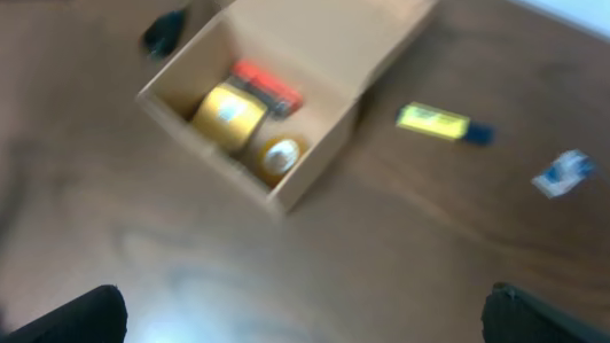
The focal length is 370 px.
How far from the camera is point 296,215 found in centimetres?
45.1

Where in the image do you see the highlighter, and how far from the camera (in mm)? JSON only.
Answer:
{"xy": [444, 124], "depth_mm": 464}

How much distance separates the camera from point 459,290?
413 mm

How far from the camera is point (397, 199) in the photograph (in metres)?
0.450

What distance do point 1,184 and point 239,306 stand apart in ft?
1.188

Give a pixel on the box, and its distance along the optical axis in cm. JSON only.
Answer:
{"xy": [331, 20], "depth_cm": 42.8}

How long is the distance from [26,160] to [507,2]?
0.702 metres

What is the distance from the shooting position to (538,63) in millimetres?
499

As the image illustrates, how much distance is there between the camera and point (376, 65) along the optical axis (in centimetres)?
39.6

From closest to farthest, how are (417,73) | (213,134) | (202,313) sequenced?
(202,313), (213,134), (417,73)

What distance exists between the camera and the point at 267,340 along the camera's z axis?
0.407m

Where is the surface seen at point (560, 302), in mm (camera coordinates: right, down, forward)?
(278, 143, 404)

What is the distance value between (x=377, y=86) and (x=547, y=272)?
0.977ft

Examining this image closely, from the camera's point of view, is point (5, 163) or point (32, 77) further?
point (32, 77)

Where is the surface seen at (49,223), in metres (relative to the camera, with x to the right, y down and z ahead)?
(-0.325, 0.066, 0.464)

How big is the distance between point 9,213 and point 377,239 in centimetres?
47.0

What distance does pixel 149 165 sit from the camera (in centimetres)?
48.1

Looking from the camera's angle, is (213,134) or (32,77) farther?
(32,77)

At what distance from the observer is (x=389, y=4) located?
1.426 ft
